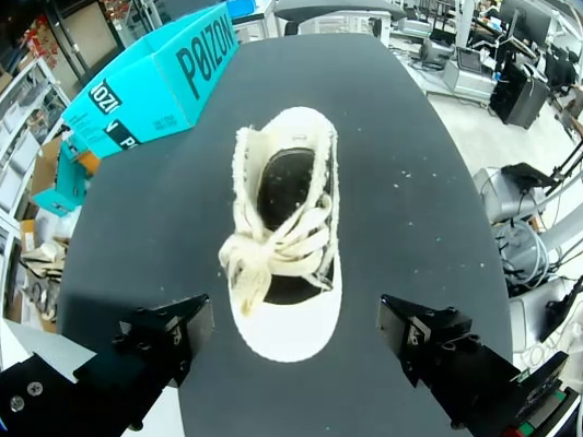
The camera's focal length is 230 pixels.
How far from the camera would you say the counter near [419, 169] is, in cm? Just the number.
25.2
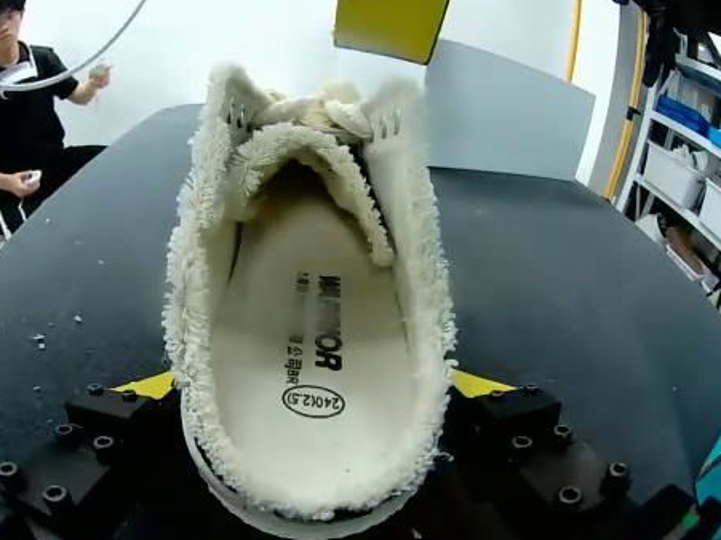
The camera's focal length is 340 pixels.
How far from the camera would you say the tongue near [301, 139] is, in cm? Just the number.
11.7
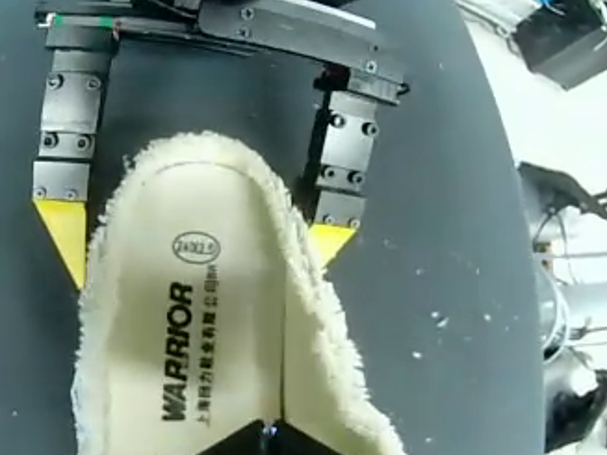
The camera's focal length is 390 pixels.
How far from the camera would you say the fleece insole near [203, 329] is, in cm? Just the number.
13.3
